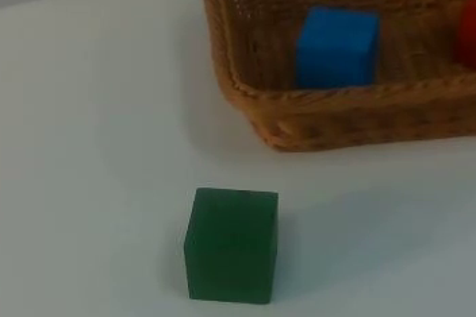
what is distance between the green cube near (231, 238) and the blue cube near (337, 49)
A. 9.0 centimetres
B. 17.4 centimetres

B

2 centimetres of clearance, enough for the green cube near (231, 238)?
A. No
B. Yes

A

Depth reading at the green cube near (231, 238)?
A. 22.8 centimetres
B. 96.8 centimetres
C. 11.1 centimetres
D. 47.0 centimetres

D

